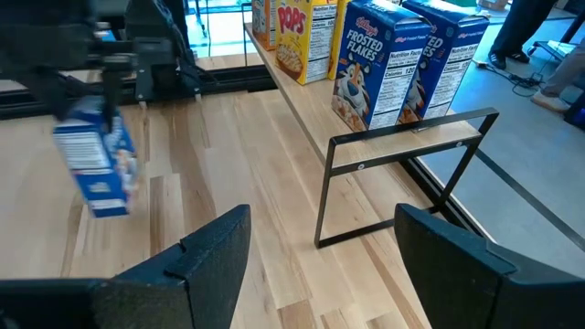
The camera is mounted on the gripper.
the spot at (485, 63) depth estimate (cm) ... 289.5
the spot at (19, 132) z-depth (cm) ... 51.8
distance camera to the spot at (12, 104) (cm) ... 54.6
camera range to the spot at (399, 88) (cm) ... 28.8
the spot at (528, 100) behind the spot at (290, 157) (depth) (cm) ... 196.2
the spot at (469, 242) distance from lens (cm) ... 7.3
